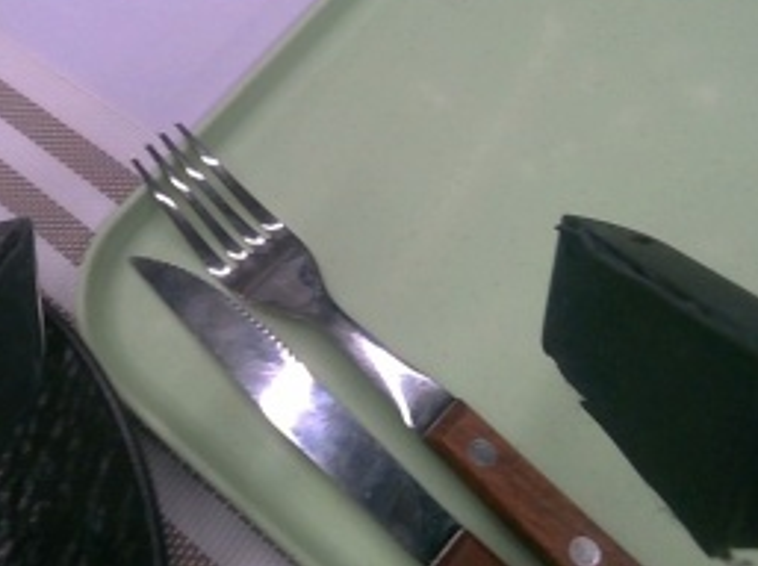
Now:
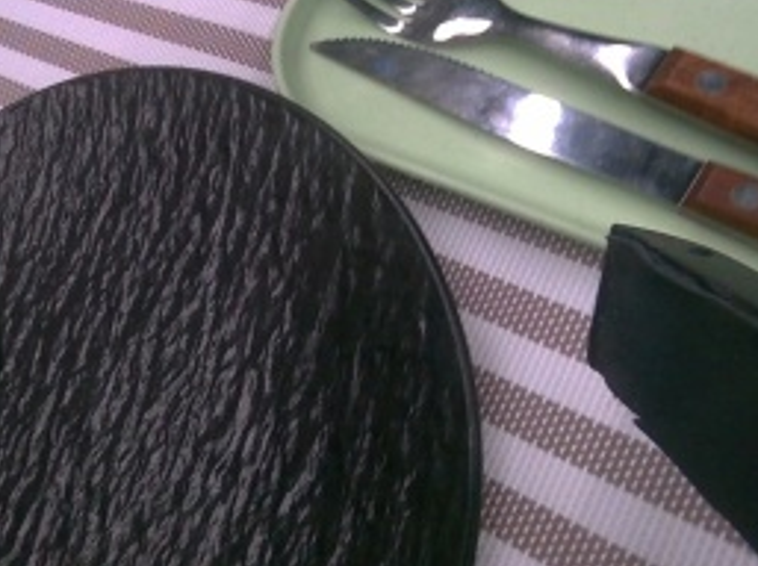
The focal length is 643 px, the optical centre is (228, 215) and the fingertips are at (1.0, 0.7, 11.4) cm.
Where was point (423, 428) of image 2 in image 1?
out of view
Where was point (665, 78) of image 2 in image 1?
[442, 433]
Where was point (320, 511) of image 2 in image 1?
out of view
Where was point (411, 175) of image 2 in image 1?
[173, 450]
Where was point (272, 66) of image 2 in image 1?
[83, 264]
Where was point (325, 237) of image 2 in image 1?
[69, 507]
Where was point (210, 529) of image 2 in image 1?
out of view
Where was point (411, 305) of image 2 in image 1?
out of view
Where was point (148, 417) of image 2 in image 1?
out of view
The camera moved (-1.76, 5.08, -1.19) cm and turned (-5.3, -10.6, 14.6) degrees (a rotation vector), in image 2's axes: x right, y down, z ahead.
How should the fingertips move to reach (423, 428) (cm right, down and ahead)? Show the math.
Match in image 1: out of view, so can't triangulate
Depth by eye ≈ 14.0 cm
Right of the camera = (x - centre x) × depth / focal length = (423 - 228) × 14.0 / 643 = 4.2 cm
Down from the camera = (y - centre y) × depth / focal length = (428 - 215) × 14.0 / 643 = 4.6 cm
Offset = (right, down, depth) - fingertips = (4.2, 4.6, 14.0) - (1.0, 0.7, 11.4) = (3.2, 3.9, 2.6) cm
Would the fingertips close on that exact spot? no
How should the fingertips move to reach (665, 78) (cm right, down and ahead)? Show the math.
Match in image 1: (442, 433)
Lens distortion: small
With the camera's turn undone = (442, 433) rotated by (5.3, 10.6, -14.6) degrees = (622, 306)
Shift in y = 306 - 78 = 228 px
Pixels from centre = 306 - 215 = 91 px
Depth = (focal length × move down - pixels from centre × move ahead) / shift = (643 × 5.08 - 91 × (-1.19)) / 228 = (3266.44 - (-108.29)) / 228 = 3374.73 / 228 = 14.8 cm
Right of the camera = (x - centre x) × depth / focal length = (665 - 228) × 14.8 / 643 = 10.1 cm
Down from the camera = (y - centre y) × depth / focal length = (78 - 215) × 14.8 / 643 = -3.2 cm
Offset = (right, down, depth) - fingertips = (10.1, -3.2, 14.8) - (1.0, 0.7, 11.4) = (9.1, -3.9, 3.4) cm
Would the fingertips close on that exact spot? no
